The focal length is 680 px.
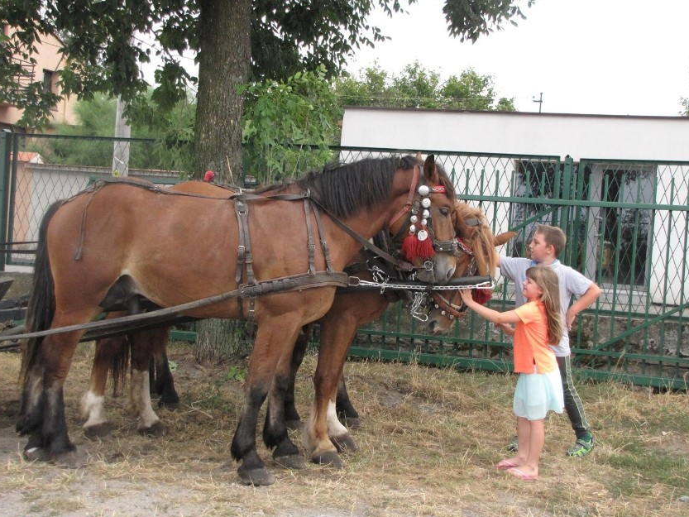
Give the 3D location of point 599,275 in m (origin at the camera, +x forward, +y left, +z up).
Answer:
(6.62, -2.47, -0.16)

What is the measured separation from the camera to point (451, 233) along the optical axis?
13.3 ft

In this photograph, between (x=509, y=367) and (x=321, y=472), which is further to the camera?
(x=509, y=367)

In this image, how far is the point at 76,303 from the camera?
12.9 feet

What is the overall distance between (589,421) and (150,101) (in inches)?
238

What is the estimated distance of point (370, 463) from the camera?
4254 millimetres

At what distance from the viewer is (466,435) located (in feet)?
16.5

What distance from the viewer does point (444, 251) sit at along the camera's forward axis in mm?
4014

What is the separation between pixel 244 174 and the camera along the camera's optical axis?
22.2 ft

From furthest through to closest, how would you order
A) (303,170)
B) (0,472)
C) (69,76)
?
1. (69,76)
2. (303,170)
3. (0,472)

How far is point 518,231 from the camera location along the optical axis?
6374mm

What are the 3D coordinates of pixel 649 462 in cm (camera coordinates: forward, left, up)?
(450, -201, -135)

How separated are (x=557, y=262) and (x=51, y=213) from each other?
129 inches

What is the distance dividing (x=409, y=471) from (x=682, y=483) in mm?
1660

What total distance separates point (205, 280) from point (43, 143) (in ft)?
20.7

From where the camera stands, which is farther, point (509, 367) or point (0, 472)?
point (509, 367)

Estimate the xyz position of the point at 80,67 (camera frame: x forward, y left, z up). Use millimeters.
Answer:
(7861, 3052, 2210)

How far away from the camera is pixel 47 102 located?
7.93 meters

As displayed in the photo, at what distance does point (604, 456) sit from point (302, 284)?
8.10ft

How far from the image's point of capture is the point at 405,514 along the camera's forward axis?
3354mm

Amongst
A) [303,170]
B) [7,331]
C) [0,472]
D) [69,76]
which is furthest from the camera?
[69,76]

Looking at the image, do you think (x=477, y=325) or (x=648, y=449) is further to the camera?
(x=477, y=325)

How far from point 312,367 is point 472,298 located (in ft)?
8.82
